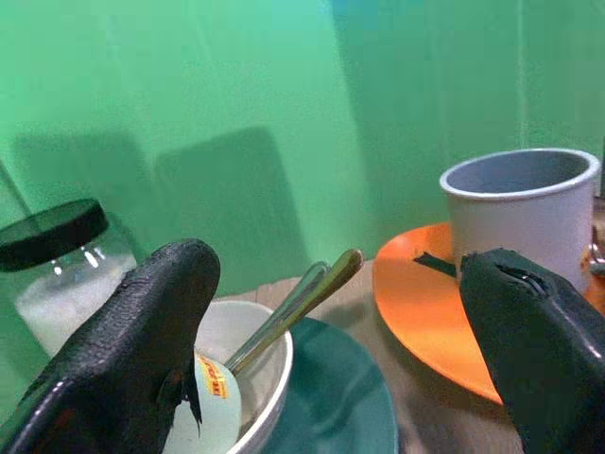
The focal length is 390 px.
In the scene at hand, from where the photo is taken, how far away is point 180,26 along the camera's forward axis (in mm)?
324

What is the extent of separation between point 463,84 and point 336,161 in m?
0.136

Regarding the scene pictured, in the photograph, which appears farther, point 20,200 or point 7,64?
point 20,200

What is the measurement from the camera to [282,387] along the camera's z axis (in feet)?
0.675

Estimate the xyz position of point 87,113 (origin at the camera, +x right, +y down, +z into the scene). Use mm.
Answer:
(-200, -104, 348)

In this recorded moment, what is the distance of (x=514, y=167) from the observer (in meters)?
0.250

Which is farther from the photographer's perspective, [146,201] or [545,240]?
[146,201]

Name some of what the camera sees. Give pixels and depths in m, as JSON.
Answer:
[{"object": "white ceramic bowl", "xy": [260, 363], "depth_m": 0.242}]

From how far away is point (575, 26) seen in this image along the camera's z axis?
1.111 feet

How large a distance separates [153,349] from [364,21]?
0.339 meters

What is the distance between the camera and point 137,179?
0.372 m

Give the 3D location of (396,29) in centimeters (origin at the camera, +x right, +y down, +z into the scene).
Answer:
(7.9, -17.2, 33.3)

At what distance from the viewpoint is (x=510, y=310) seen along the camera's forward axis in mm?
76

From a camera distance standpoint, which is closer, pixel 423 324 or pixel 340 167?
pixel 423 324

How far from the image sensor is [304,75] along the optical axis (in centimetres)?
34.4

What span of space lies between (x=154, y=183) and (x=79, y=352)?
0.342 metres

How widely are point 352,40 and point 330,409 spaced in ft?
0.969

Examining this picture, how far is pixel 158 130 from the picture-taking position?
0.355 m
